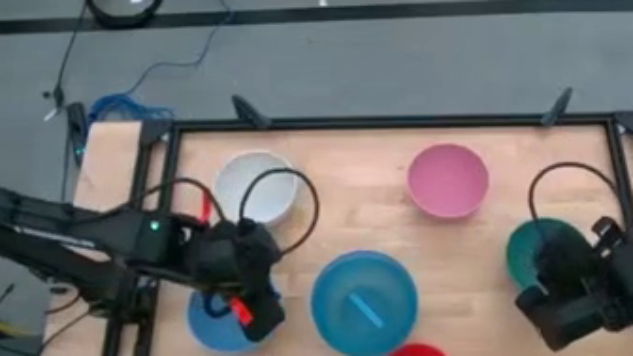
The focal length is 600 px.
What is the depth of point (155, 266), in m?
0.70
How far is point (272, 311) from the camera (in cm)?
80.7
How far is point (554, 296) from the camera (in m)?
0.85
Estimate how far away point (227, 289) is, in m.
0.81
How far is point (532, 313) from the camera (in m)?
0.84
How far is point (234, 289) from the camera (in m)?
0.82
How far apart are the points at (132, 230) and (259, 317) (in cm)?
20.6
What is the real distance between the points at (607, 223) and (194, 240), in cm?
55.5
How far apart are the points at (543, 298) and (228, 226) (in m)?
0.46
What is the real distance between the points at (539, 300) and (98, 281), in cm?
64.1
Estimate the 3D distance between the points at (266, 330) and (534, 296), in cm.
37.3
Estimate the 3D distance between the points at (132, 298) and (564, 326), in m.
0.64
